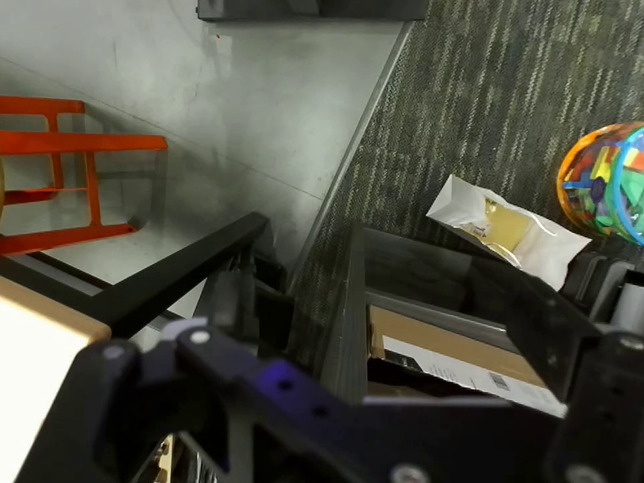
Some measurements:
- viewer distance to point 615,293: 3.1 ft
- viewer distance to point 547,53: 4.4 ft
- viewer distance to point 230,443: 0.3 ft
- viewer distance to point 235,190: 4.8 ft
